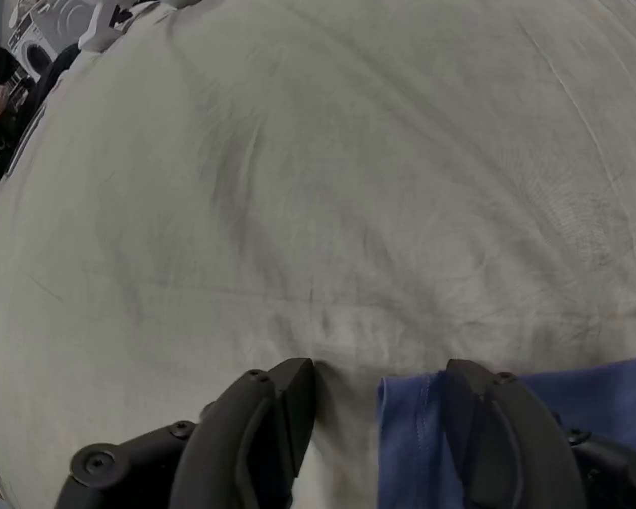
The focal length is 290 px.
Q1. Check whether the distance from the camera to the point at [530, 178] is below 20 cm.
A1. yes

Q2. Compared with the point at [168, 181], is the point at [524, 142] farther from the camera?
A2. no

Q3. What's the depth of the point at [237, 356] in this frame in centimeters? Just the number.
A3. 12.0

